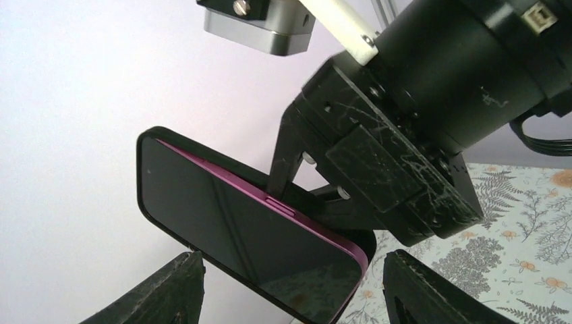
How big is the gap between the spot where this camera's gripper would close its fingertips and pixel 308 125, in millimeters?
51

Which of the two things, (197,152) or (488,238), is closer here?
(197,152)

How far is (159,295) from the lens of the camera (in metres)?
0.066

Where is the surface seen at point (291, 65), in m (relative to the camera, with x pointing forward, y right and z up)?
(0.509, 0.007, 0.166)

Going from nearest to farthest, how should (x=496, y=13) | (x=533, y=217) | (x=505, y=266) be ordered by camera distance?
(x=496, y=13) < (x=505, y=266) < (x=533, y=217)

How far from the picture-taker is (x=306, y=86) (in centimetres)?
8.8

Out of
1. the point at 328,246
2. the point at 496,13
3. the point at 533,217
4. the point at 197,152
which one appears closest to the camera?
the point at 496,13

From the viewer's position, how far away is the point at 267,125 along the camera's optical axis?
49.4cm

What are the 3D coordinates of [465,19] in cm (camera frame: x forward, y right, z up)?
(8.4, 5.2, 4.1)

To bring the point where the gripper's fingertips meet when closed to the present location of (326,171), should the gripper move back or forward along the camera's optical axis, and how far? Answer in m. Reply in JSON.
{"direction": "forward", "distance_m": 0.025}

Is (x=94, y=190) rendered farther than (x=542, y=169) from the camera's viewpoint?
No

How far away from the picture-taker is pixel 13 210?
13.16 inches

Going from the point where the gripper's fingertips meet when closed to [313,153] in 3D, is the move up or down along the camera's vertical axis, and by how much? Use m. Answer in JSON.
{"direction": "up", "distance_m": 0.037}

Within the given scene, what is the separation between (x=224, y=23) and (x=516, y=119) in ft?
0.370

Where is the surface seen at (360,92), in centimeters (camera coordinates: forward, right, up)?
(8.0, 2.0, 1.9)

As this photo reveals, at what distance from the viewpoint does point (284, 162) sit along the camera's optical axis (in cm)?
13.1

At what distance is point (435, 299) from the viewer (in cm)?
6.1

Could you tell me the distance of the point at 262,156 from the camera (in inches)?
19.38

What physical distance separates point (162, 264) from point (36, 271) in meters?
0.142

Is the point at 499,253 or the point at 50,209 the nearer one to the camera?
the point at 50,209

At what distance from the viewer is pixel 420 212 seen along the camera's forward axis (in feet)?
0.289

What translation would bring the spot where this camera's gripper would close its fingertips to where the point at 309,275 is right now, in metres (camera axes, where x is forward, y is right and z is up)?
(0.063, 0.011, -0.028)

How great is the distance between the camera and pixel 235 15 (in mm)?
113

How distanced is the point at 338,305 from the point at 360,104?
12.3 cm

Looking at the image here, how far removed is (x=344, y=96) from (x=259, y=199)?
0.084 metres

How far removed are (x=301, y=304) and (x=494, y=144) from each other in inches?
25.11

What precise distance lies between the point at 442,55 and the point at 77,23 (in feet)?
1.380
